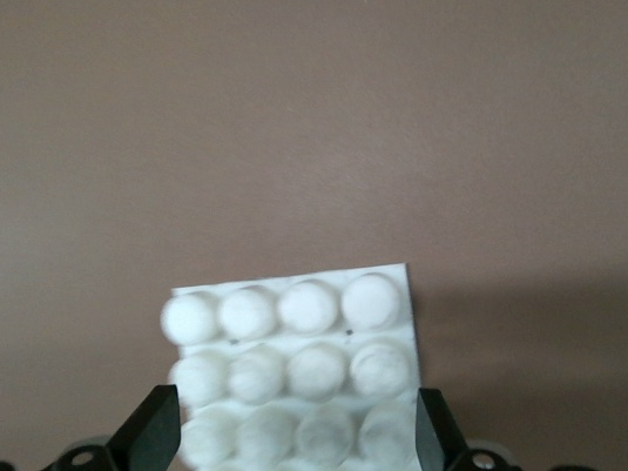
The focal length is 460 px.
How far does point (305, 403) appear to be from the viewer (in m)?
0.217

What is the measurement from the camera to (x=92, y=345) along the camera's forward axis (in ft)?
0.947

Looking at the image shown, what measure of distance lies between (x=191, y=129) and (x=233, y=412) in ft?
0.520

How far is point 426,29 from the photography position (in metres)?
0.229

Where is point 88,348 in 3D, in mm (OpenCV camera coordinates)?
(-142, 71, 290)

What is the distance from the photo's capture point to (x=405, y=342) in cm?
22.1

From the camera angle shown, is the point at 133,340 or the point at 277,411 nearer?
the point at 277,411

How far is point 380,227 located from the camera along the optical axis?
236 millimetres

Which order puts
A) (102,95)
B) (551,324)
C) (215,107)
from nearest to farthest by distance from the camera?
(551,324)
(215,107)
(102,95)

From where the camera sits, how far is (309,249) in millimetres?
247

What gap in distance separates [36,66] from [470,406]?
0.335 meters

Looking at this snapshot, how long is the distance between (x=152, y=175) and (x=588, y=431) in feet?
0.884

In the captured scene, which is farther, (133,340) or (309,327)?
(133,340)

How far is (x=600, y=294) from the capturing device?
20.5 cm

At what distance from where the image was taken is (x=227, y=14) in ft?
0.859

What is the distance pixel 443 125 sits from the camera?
22.7 cm

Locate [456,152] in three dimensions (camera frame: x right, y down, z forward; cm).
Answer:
(7.1, -4.2, 22.5)

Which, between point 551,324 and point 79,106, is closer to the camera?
point 551,324

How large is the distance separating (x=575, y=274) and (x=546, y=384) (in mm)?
55

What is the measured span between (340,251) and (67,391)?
0.202 m

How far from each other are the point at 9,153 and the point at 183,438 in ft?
0.743

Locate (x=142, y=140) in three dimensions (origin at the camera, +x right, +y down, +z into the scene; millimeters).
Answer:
(-103, -58, 278)

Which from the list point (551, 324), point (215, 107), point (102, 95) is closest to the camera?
point (551, 324)
